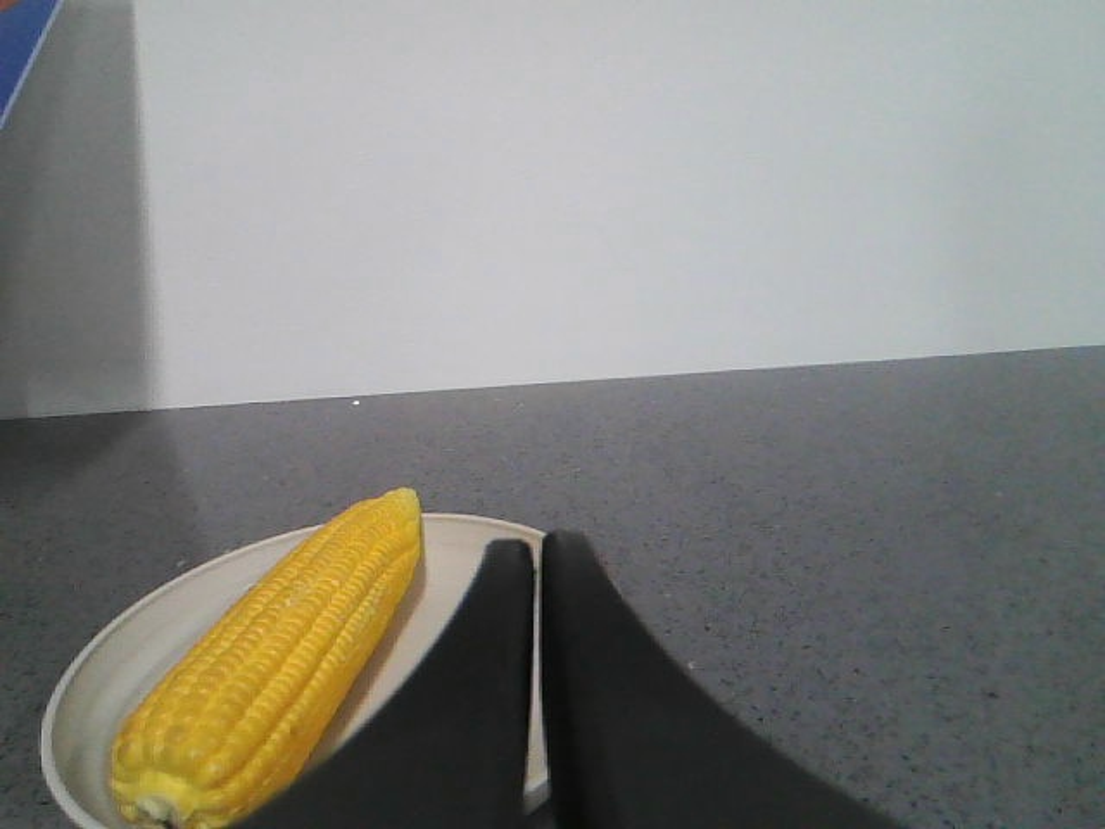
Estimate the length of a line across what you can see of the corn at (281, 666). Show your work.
Real span ≈ 4.7 cm
Edges: (227, 614), (332, 716)
Span in pixels = sqrt((332 - 227)^2 + (716 - 614)^2) = 146 px
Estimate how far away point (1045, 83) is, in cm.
63.2
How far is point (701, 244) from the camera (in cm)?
65.7
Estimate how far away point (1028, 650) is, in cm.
31.9
